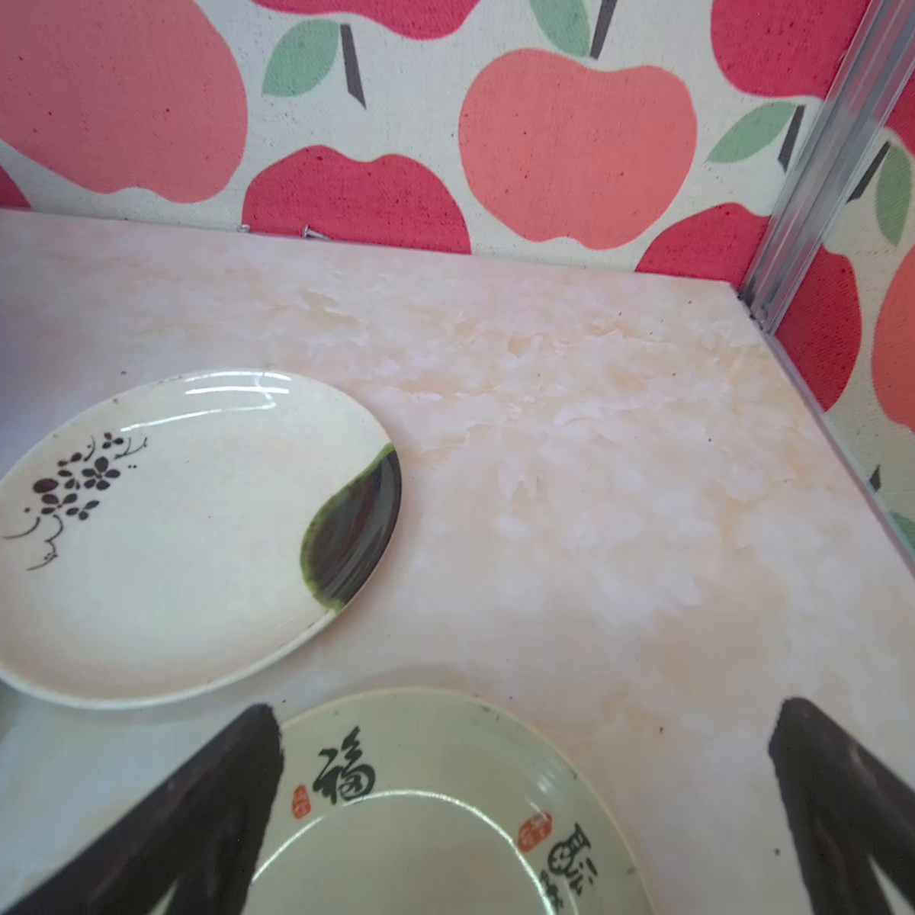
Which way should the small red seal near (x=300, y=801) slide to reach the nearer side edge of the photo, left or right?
left

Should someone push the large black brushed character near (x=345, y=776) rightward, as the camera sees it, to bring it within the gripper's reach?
yes

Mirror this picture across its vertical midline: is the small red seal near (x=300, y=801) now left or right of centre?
right

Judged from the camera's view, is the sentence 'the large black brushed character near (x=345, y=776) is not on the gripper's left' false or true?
false

